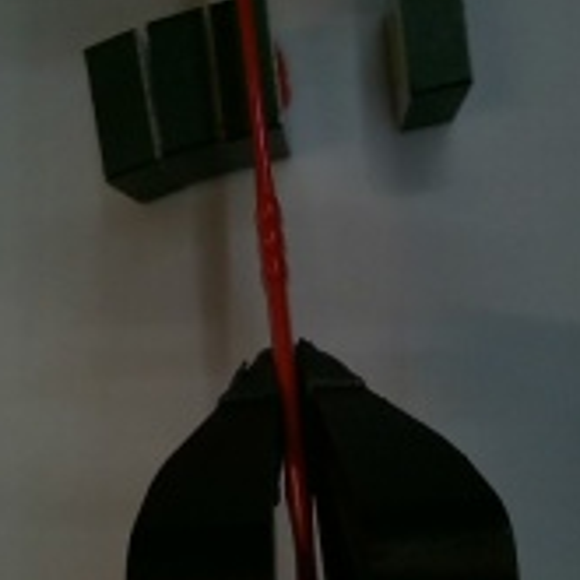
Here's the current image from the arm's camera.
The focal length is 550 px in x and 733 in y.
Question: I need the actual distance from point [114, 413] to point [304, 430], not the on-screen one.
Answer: 14.2 cm

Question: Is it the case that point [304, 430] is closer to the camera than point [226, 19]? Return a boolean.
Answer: True

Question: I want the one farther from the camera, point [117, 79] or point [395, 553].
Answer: Point [117, 79]

